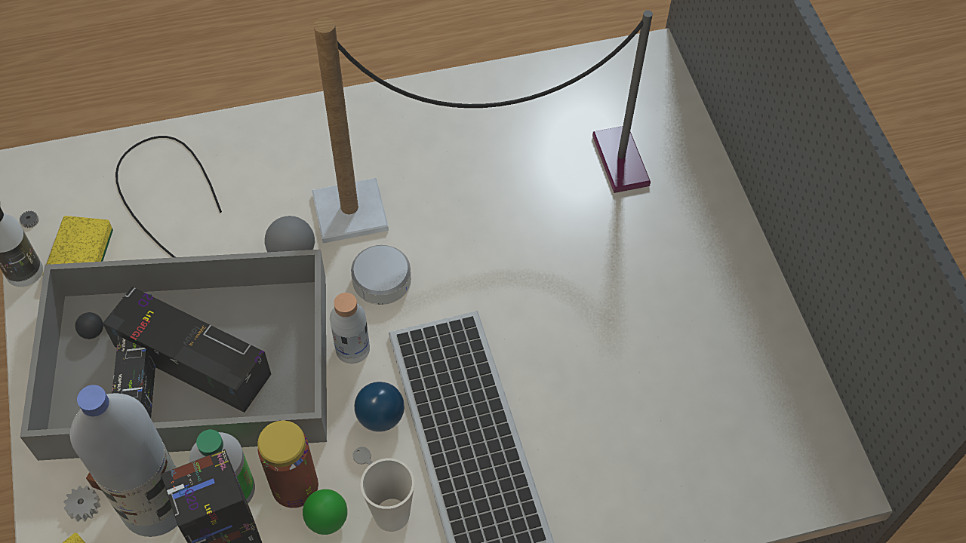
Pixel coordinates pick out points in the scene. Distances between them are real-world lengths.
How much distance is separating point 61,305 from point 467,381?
0.587m

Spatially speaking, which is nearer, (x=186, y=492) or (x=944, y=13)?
(x=186, y=492)

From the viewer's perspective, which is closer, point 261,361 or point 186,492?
point 186,492

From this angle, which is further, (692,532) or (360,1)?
(360,1)

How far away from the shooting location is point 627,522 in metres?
1.521

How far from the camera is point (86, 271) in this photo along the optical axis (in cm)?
163.6

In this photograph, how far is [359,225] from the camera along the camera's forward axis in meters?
1.745

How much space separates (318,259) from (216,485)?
40.9 centimetres

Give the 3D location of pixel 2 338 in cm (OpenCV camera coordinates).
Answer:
(-98.5, 13.9, 241.5)

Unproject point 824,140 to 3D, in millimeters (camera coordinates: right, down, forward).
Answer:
(437, -168, 1508)

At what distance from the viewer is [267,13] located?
9.568ft

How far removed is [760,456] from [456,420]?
409 millimetres

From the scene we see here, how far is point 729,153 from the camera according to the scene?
6.027 feet

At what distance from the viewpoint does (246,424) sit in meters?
1.510

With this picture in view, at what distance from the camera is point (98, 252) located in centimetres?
170.1

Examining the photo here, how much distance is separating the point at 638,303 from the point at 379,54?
53.89 inches

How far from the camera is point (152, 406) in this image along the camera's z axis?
1.596 meters
